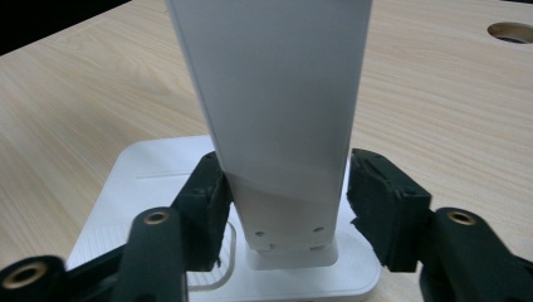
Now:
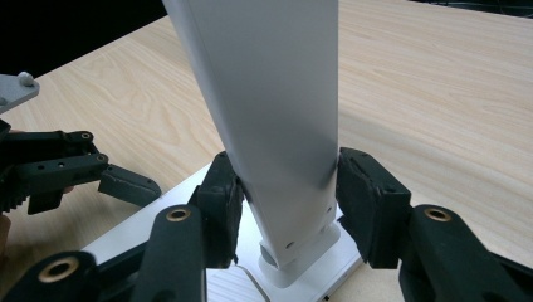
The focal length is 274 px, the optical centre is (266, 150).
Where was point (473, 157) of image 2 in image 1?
[412, 86]
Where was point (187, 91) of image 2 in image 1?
[171, 55]
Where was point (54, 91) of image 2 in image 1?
[32, 62]
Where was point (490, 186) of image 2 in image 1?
[424, 102]
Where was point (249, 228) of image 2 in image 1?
hidden
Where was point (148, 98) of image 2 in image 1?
[134, 63]
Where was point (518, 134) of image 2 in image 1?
[443, 69]
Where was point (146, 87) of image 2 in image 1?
[130, 54]
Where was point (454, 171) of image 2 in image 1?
[399, 95]
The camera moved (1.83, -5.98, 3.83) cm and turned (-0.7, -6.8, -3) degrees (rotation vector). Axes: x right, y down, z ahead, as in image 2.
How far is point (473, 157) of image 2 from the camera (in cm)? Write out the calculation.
Same point in image 1: (412, 86)
Lens distortion: small
With the camera's turn undone = (412, 86) rotated by (0.7, 6.8, 3) degrees = (461, 87)
Parallax in y = 87 - 157 = -70 px
Pixels from centre = 87 - 150 = -63 px
Depth = (focal length * move down - pixels from centre * move ahead) / parallax = (274 * (-5.98) - (-63) * 3.83) / (-70) = (-1638.52 - (-241.29)) / (-70) = -1397.23 / (-70) = 20.0 cm
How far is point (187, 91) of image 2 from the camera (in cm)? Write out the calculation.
Same point in image 1: (171, 55)
Lens distortion: small
With the camera's turn undone = (171, 55) rotated by (0.7, 6.8, 3) degrees = (211, 50)
Parallax in y = 50 - 91 = -41 px
Pixels from centre = 50 - 150 = -100 px
Depth = (focal length * move down - pixels from centre * move ahead) / parallax = (274 * (-5.98) - (-100) * 3.83) / (-41) = (-1638.52 - (-383)) / (-41) = -1255.52 / (-41) = 30.6 cm
